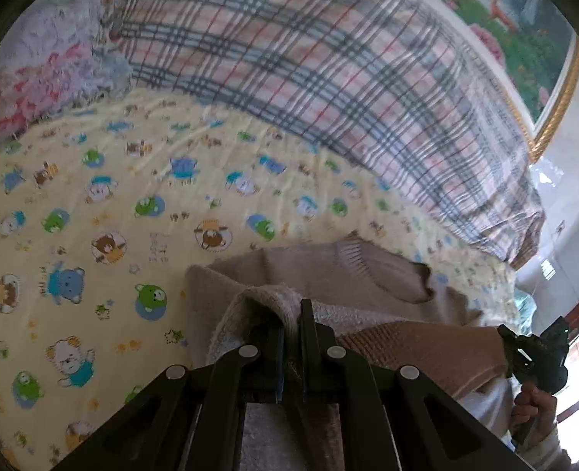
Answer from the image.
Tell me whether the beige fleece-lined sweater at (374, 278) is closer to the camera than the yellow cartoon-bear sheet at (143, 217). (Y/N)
N.
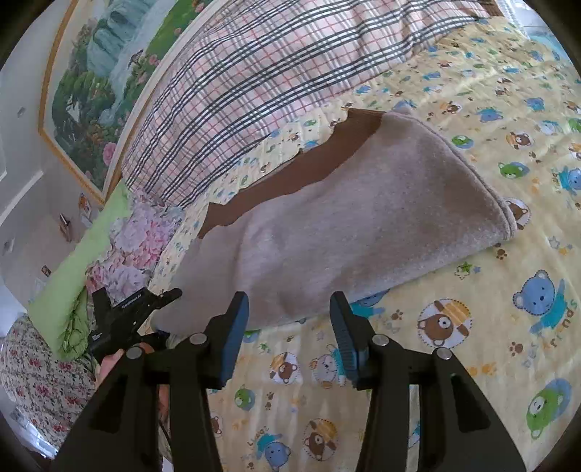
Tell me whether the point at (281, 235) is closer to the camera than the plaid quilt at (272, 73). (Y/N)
Y.
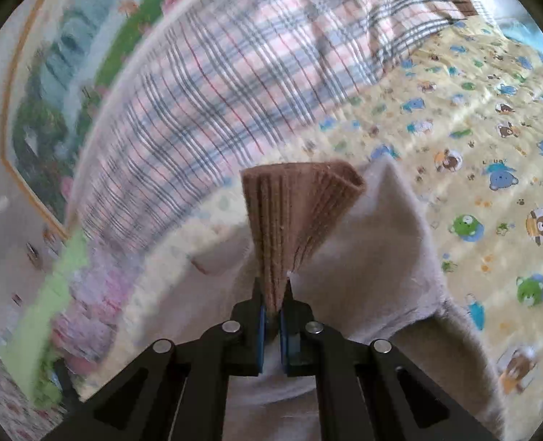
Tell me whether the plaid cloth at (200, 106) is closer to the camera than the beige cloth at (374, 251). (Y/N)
N.
